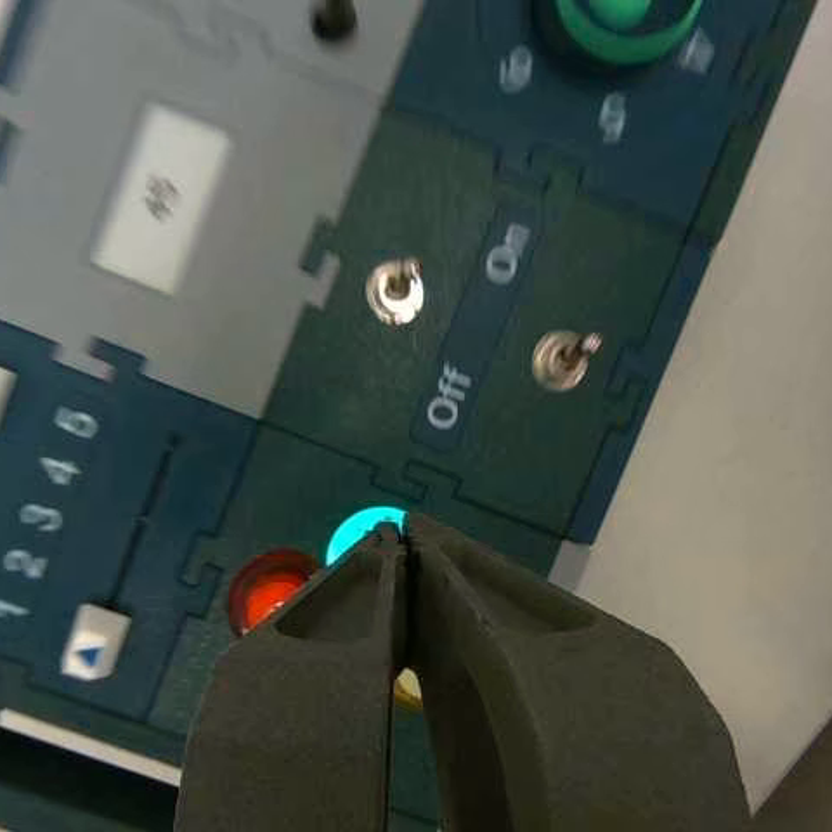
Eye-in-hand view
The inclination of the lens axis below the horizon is 80 deg.
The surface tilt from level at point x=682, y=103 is 1 deg.
